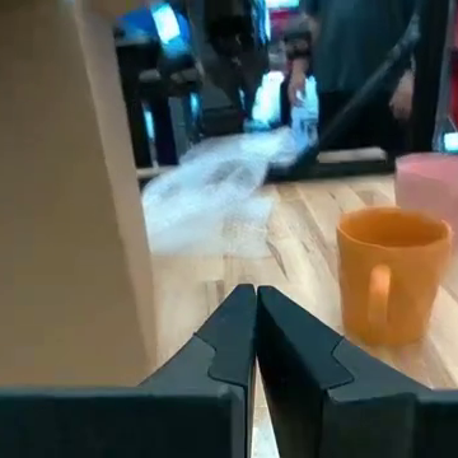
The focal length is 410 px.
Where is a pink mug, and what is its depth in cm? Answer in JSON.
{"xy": [428, 195], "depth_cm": 45.2}
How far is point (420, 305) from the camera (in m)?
0.32
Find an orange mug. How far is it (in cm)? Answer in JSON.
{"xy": [386, 262], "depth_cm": 30.4}
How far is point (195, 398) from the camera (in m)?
0.03
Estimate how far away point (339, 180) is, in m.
0.70
